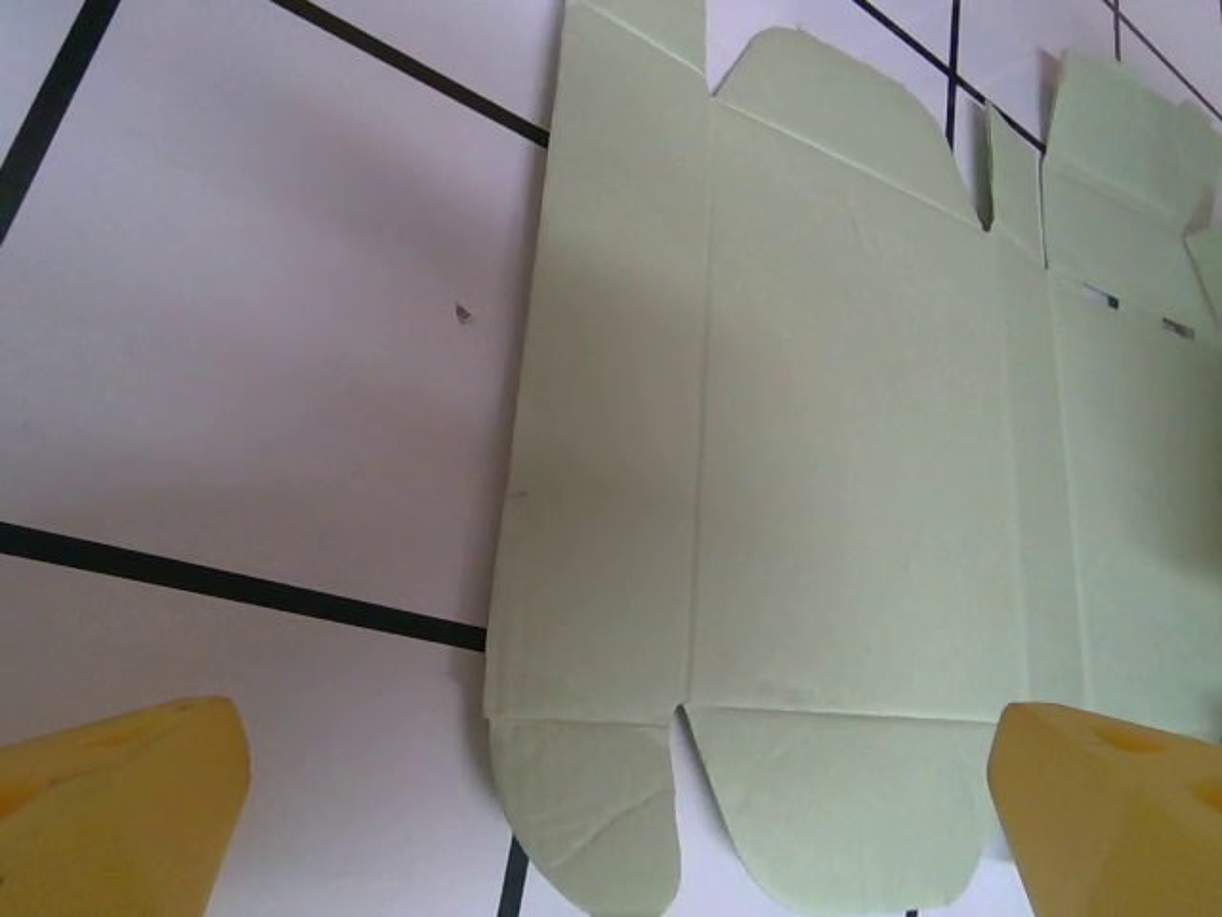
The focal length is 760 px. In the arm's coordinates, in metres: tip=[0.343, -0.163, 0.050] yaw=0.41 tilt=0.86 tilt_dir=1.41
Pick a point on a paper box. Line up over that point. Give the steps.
Paper box: at (860, 478)
Where the gripper would land: (487, 712)
Offset right in the image: about 0.095 m
Offset up in the image: about 0.051 m
Image right, in the arm's axes = (cos(yaw), sin(yaw)) = (cos(0.41), sin(0.41)) = (0.917, 0.399)
Image up, in the arm's axes = (-sin(yaw), cos(yaw)) = (-0.399, 0.917)
Move = offset right * image right + offset up * image up = 0.095 * (0.917, 0.399) + 0.051 * (-0.399, 0.917) = (0.067, 0.085) m
New position = tip + move = (0.343, -0.163) + (0.067, 0.085) = (0.410, -0.078) m
Distance to move = sqrt(0.067^2 + 0.085^2) = 0.108 m
Lined up before the move (within 0.02 m)? 0.108 >= 0.02, so no
